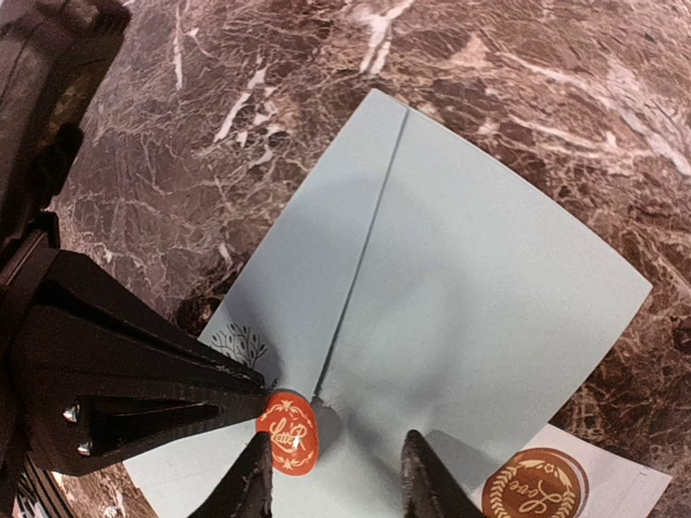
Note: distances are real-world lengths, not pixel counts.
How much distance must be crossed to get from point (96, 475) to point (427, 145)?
26.4 cm

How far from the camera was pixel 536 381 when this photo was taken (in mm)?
89

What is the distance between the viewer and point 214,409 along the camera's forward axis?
11.1cm

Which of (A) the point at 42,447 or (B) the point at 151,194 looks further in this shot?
(B) the point at 151,194

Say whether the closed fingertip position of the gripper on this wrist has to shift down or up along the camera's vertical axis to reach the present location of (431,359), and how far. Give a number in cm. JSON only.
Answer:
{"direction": "up", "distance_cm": 2.3}

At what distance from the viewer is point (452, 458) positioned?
0.096 meters

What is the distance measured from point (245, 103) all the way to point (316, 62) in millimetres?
37

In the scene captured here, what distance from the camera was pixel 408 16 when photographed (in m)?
0.119

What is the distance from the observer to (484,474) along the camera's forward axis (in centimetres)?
9.1

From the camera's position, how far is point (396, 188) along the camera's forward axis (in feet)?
0.375

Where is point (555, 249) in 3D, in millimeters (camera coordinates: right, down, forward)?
(62, -3, 91)

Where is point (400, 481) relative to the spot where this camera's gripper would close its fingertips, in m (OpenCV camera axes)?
(0.020, 0.018, 0.008)

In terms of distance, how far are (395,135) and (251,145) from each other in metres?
0.061

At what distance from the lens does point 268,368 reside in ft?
0.411

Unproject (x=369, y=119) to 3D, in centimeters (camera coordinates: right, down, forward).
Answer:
(1.2, -4.9, 12.2)

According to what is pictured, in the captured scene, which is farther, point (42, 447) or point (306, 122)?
point (306, 122)

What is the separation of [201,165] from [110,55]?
0.091 m

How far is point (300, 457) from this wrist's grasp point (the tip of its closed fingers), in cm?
2.0

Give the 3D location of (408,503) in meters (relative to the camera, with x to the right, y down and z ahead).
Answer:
(0.019, 0.064, 0.081)

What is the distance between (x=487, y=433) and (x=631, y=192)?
82 mm

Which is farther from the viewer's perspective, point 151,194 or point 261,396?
point 151,194

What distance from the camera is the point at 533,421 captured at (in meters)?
0.088

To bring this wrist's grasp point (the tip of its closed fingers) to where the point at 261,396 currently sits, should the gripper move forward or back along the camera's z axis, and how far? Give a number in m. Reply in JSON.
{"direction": "forward", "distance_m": 0.019}

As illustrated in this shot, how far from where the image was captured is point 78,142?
70 millimetres

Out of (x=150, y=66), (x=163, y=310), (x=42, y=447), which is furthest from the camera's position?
(x=150, y=66)

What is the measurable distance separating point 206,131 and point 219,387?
0.378 ft

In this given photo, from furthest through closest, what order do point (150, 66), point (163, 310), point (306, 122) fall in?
1. point (150, 66)
2. point (163, 310)
3. point (306, 122)
